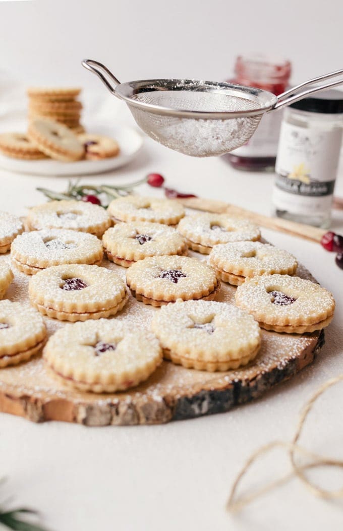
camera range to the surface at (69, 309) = 55.6 cm.
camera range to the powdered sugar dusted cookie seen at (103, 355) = 51.4 cm.
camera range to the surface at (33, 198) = 74.5 cm.
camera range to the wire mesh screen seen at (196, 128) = 57.8 cm.
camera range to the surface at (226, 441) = 50.9 cm.
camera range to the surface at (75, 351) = 51.5 cm.
